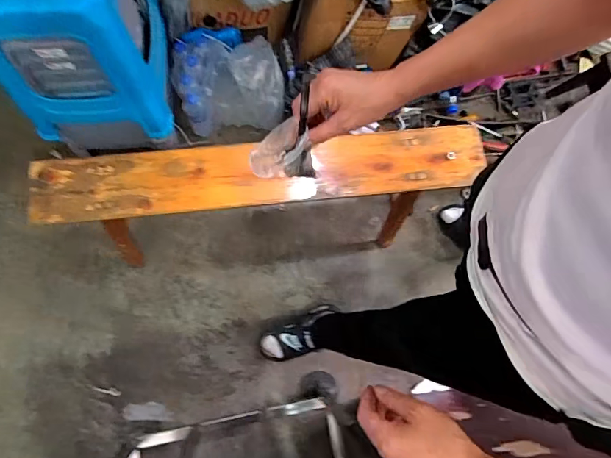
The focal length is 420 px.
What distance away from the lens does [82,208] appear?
911 mm

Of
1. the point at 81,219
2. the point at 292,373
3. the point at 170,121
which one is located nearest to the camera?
the point at 81,219

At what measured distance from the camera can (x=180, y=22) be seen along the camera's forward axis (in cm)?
117.5

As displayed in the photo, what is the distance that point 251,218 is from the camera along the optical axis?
136.1cm

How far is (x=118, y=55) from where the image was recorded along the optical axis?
839 mm

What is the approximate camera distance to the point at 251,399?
1.284 m

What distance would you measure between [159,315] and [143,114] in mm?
622

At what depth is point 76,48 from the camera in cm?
79.0

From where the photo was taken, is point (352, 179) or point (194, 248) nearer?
point (352, 179)

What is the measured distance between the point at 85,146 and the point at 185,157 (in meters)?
0.492

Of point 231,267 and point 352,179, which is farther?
point 231,267

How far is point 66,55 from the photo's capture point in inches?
31.68

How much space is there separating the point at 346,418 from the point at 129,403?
0.651m

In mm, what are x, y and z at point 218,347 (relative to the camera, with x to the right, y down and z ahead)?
(-279, 369, 1315)

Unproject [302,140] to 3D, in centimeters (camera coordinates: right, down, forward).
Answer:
(-0.6, -11.4, 52.8)

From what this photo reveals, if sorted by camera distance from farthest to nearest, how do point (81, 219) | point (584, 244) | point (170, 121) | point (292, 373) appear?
point (292, 373)
point (170, 121)
point (81, 219)
point (584, 244)

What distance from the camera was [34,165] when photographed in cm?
91.2

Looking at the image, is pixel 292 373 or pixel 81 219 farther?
pixel 292 373

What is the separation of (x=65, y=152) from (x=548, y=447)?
1518 mm

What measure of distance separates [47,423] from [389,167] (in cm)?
123.1

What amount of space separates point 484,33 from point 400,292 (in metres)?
1.031

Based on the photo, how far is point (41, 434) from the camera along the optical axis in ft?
3.934

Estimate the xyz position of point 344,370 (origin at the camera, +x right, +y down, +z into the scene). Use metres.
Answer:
(0.109, 0.427, 1.321)
